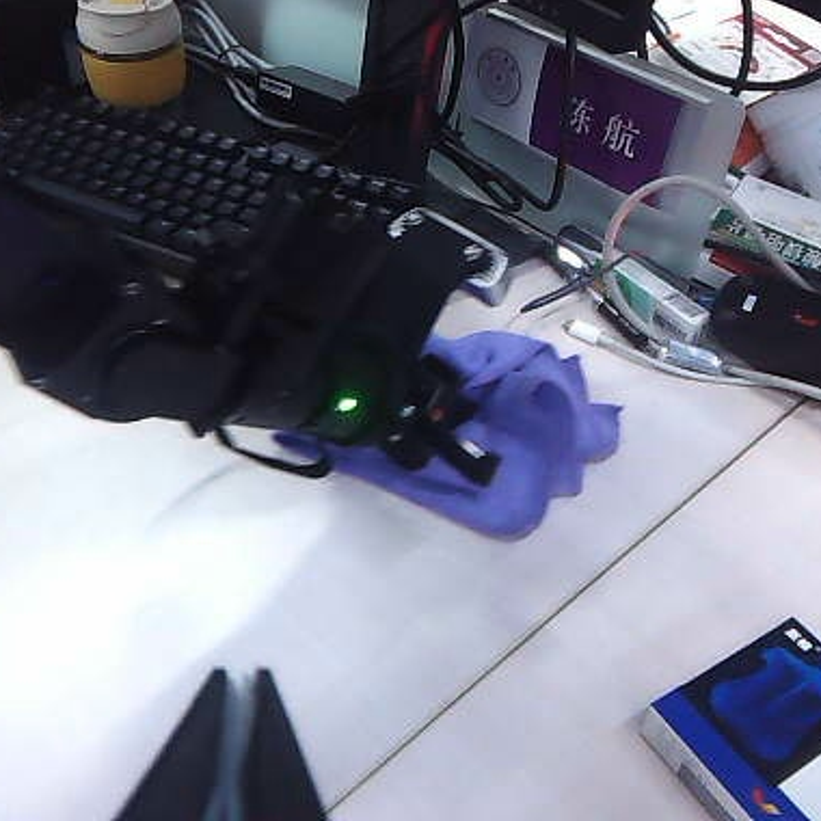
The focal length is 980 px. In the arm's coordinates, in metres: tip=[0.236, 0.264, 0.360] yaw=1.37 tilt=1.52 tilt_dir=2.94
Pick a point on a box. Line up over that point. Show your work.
Box: pixel (776, 735)
Going straight down, the gripper lands: below the image
Gap right in the image ≈ 0.213 m
Gap up in the image ≈ 0.194 m
Image right, in the arm's axes = (cos(yaw), sin(yaw)) = (cos(1.37), sin(1.37)) = (0.199, 0.980)
Image up, in the arm's axes = (-sin(yaw), cos(yaw)) = (-0.980, 0.199)
Move = gap right × image right + gap up × image up = 0.213 × (0.199, 0.980) + 0.194 × (-0.980, 0.199) = (-0.148, 0.247) m
Goal = tip + move = (0.236, 0.264) + (-0.148, 0.247) = (0.088, 0.511) m
Distance to move = √((-0.148)² + 0.247²) = 0.288 m
Already lined up (within 0.02 m)? 0.288 ≥ 0.02, so no
